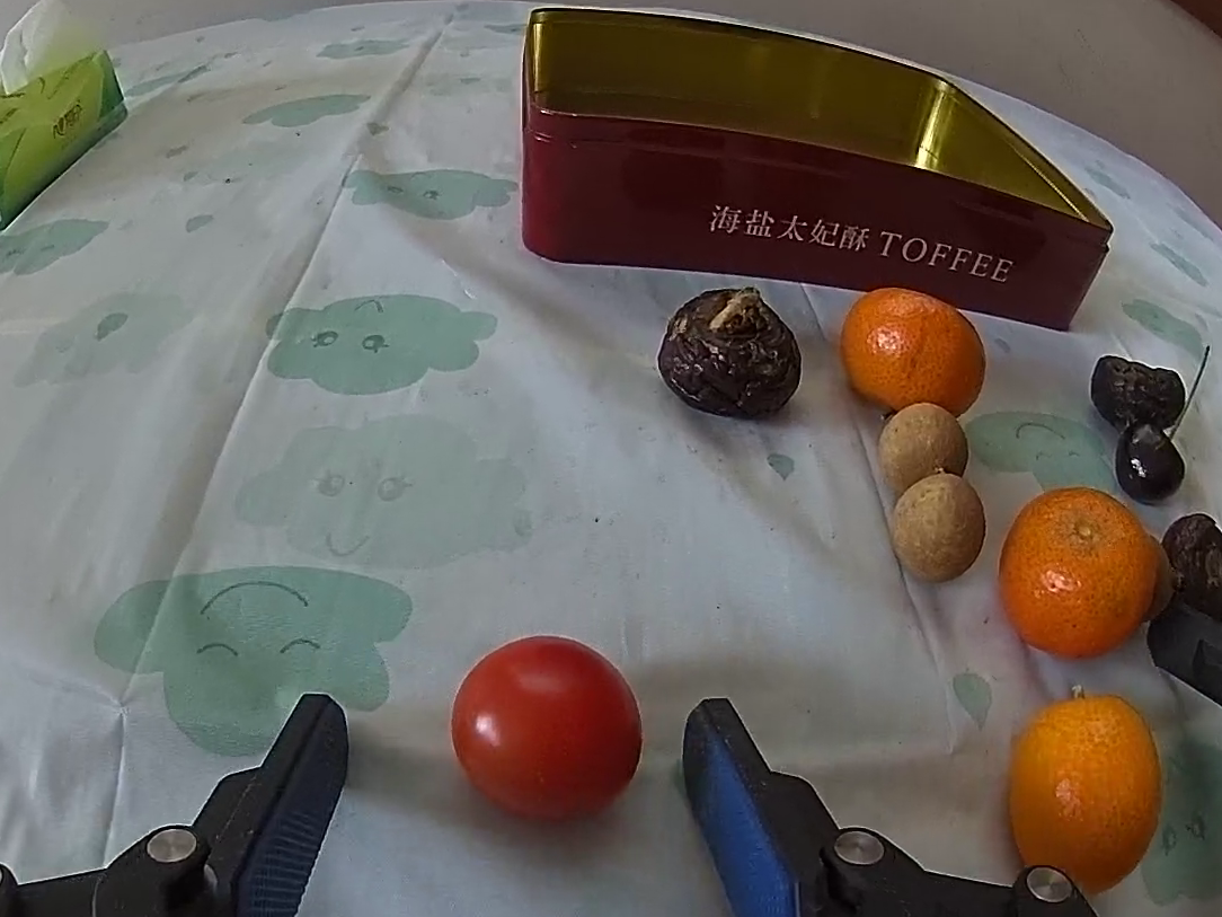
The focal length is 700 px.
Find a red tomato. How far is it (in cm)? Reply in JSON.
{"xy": [547, 726], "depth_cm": 10.2}
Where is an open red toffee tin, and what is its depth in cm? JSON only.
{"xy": [804, 217], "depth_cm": 19.4}
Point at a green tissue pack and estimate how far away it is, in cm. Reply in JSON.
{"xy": [3, 132], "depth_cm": 23.7}
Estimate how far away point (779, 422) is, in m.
0.173
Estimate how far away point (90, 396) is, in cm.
17.9
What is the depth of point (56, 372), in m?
0.187
